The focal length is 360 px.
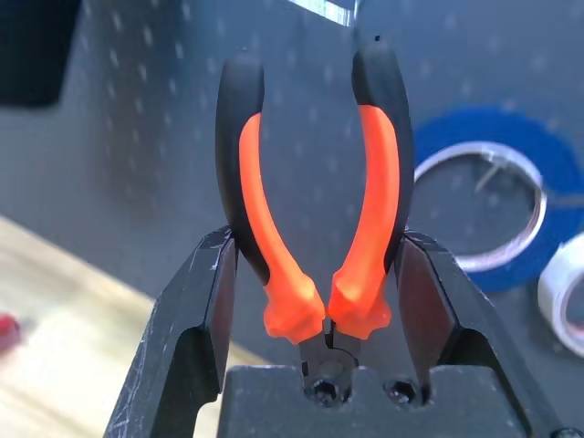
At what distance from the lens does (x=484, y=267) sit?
22.5 cm

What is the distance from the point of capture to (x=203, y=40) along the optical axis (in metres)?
0.234

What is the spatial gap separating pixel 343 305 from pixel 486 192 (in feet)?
0.459

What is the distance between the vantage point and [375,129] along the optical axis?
112 millimetres

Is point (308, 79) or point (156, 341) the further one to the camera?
point (308, 79)

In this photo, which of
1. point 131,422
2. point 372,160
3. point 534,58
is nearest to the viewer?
point 131,422

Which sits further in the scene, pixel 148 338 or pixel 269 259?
pixel 269 259

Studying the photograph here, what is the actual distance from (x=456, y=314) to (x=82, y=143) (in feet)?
1.036

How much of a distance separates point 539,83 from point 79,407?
0.362 m

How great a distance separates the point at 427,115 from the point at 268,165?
10.8cm

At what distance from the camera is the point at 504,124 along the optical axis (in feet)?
0.647

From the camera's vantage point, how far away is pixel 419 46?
0.198 metres

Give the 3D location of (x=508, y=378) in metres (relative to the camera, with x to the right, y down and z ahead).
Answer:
(0.044, 0.032, 0.072)

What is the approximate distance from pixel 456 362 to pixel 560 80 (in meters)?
0.173

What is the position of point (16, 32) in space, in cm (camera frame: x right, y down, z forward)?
(-12.4, -8.4, 16.4)

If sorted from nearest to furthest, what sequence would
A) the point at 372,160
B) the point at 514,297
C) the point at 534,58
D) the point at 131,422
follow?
the point at 131,422 < the point at 372,160 < the point at 534,58 < the point at 514,297

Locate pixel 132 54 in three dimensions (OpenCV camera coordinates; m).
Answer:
(-0.109, -0.115, 0.254)

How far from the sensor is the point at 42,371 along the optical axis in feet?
0.906

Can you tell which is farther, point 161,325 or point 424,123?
point 424,123

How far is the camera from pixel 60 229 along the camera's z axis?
14.05 inches

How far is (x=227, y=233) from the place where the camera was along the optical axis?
12.3cm

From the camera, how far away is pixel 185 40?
0.237 metres

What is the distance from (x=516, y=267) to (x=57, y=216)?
1.275 feet
